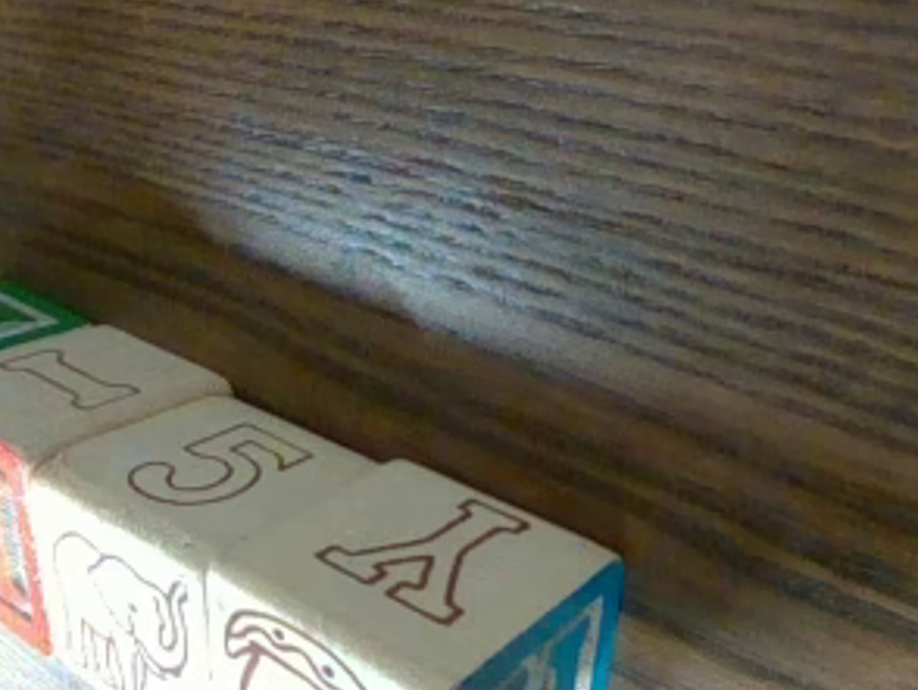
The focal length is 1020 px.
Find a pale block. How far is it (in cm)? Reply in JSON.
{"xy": [195, 476], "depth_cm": 11.5}
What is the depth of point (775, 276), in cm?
8.8
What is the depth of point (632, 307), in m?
0.097
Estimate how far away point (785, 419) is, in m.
0.092
